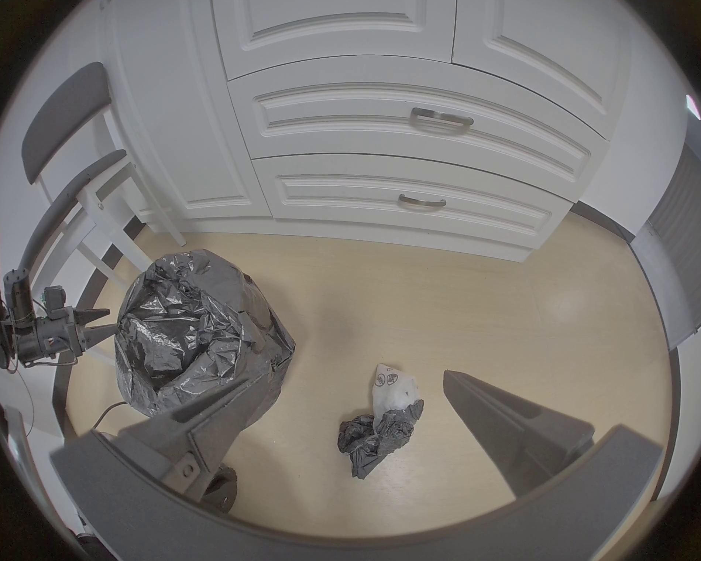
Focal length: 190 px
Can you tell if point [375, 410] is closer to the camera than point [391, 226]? yes
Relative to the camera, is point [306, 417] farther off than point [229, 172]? no
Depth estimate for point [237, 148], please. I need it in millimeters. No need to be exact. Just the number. 346
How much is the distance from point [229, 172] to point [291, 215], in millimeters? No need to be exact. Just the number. 204
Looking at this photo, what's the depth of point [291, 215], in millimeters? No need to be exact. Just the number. 507
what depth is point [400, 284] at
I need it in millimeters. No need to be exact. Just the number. 481
